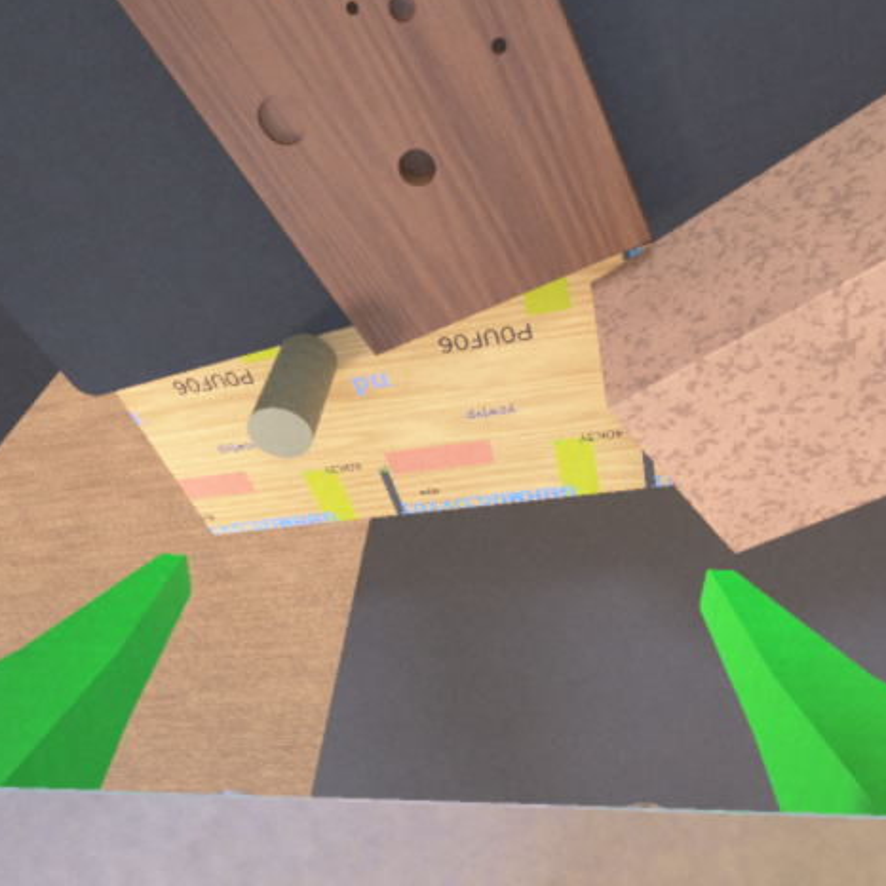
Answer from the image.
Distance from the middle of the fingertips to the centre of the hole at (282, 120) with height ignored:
8.6 centimetres
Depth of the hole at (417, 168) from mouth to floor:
1.3 centimetres
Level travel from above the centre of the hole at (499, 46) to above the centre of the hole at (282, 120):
9.1 centimetres
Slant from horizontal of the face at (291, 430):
0 deg
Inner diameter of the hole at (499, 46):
0.6 centimetres
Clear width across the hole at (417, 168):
1.6 centimetres
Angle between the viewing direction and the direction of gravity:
43 deg
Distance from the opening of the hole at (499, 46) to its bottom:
0.7 centimetres
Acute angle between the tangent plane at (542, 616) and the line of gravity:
0 deg
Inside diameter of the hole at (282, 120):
2.0 centimetres
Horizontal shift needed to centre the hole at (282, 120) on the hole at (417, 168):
5.7 centimetres
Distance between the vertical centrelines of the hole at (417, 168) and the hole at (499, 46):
5.7 centimetres
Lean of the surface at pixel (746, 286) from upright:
0 deg
